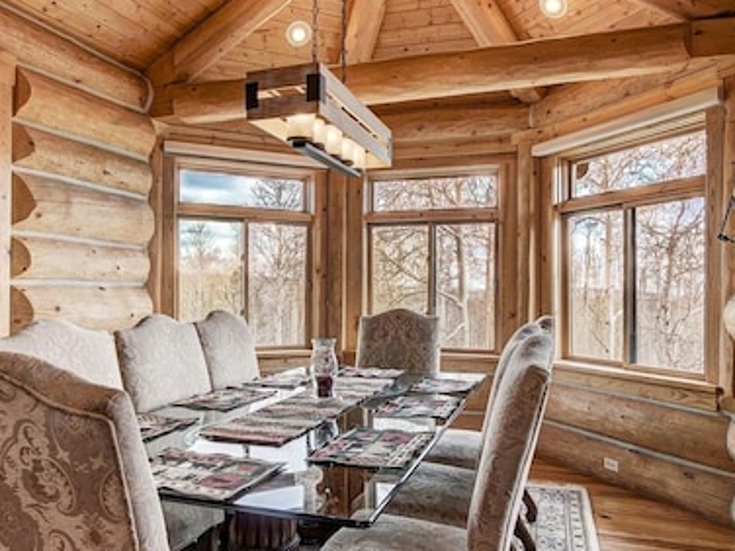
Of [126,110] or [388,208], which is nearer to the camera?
[126,110]

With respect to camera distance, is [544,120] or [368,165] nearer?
[368,165]

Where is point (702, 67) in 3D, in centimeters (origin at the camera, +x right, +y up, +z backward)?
(198, 123, -364)

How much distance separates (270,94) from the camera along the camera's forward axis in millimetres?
2395

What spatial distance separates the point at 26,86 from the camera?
11.8 feet

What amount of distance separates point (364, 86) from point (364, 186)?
1.29m

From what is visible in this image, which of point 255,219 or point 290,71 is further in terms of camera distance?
point 255,219

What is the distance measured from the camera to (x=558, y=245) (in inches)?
188

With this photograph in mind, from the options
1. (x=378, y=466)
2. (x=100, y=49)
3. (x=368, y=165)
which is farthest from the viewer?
(x=100, y=49)

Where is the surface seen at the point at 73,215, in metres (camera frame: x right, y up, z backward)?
(-1.93, 0.39, -3.92)

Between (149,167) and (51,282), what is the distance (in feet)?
4.26

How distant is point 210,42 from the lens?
437 centimetres

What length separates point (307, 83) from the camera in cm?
226

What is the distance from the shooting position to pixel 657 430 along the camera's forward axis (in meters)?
3.82

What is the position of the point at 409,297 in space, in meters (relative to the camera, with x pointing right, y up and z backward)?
(0.37, -0.20, -5.32)

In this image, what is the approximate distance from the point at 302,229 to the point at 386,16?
6.20 ft

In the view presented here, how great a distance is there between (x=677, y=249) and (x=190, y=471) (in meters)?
3.50

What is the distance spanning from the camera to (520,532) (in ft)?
9.42

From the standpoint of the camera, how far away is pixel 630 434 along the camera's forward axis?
13.1 ft

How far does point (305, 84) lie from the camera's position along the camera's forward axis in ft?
7.46

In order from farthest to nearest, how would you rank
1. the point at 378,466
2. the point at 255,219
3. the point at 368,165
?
the point at 255,219 → the point at 368,165 → the point at 378,466

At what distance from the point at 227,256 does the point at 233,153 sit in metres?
0.88

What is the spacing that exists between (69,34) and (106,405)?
3.72m
